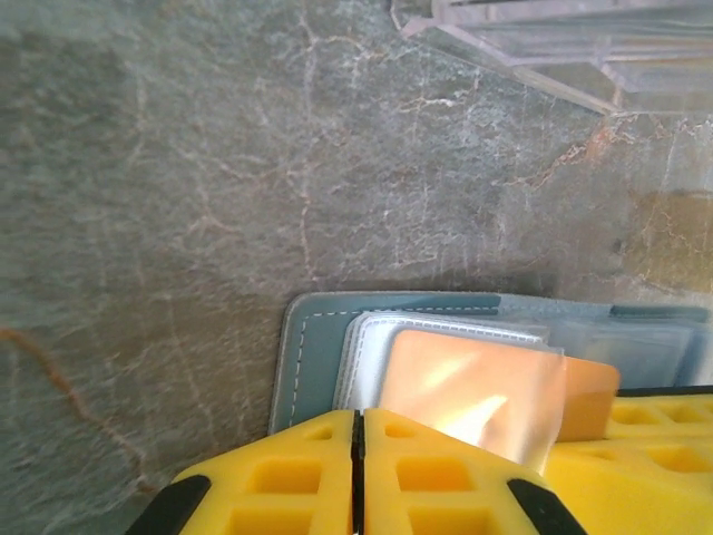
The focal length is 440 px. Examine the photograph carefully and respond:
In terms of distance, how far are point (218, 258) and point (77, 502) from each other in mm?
43

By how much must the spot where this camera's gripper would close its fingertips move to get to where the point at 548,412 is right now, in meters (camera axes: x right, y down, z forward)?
(0.044, -0.002, 0.006)

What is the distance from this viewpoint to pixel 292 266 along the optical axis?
0.262 feet

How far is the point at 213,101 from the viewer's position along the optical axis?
0.211ft

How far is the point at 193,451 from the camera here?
0.077 meters

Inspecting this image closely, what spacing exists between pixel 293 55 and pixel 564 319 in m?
0.113

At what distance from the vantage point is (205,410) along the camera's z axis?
0.251ft

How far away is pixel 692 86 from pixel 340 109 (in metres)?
0.088

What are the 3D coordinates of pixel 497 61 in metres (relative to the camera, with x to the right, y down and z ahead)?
(0.032, -0.046, 0.096)

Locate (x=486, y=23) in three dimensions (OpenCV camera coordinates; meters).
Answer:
(0.024, -0.043, 0.077)

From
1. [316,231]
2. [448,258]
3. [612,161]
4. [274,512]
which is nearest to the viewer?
[274,512]

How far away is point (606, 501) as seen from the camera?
8.9 centimetres

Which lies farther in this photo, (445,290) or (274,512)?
(445,290)

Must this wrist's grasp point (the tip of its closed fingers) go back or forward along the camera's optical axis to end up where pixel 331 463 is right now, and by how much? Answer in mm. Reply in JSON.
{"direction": "back", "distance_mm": 26}

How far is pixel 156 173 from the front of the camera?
0.062 meters

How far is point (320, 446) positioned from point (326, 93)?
2.36 inches

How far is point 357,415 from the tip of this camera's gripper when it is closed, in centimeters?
0.9

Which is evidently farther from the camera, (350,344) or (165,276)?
(350,344)

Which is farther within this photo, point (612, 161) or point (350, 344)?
point (612, 161)

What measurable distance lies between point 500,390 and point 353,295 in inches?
1.66

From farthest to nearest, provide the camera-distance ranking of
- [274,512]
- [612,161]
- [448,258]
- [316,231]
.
[612,161] > [448,258] > [316,231] > [274,512]

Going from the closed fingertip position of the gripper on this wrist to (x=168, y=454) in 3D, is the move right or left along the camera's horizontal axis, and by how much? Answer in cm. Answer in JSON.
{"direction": "left", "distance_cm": 3.2}

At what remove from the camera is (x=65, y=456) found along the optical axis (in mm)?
64

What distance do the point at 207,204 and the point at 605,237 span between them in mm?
143

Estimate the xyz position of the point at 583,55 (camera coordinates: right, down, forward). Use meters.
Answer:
(0.046, -0.043, 0.087)

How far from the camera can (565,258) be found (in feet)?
0.464

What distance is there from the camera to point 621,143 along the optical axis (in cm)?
14.5
